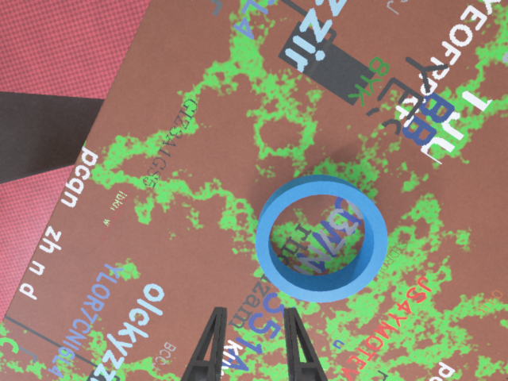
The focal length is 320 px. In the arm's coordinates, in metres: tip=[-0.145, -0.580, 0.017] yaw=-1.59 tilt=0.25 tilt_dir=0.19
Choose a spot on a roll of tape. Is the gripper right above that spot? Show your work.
Roll of tape: at (340, 278)
Where the gripper would land: (262, 242)
Error right in the image ≈ 0.061 m
Error up in the image ≈ -0.034 m
Image right, in the arm's axes = (cos(yaw), sin(yaw)) = (cos(-1.59), sin(-1.59)) = (-0.019, -1.000)
Image up, in the arm's axes = (-sin(yaw), cos(yaw)) = (1.000, -0.019)
Move = error right · image right + error up · image up = 0.061 · (-0.019, -1.000) + (-0.034) · (1.000, -0.019) = (-0.035, -0.060) m
New position = tip + move = (-0.145, -0.580) + (-0.035, -0.060) = (-0.180, -0.640) m
Length of the move = √((-0.035)² + (-0.060)²) = 0.069 m
Lined up (within 0.02 m)? 0.069 ≥ 0.02, so no
